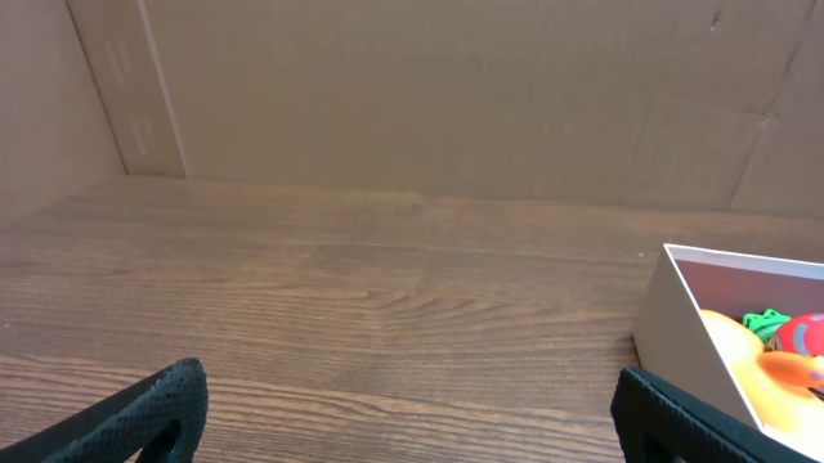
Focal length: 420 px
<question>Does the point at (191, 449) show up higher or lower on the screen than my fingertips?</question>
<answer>lower</answer>
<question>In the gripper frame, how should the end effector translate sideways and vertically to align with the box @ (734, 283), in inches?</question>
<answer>9.6 inches to the right / 4.0 inches down</answer>
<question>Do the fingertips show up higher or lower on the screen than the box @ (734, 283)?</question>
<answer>lower</answer>
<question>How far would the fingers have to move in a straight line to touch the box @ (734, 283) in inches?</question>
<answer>about 12.9 inches</answer>
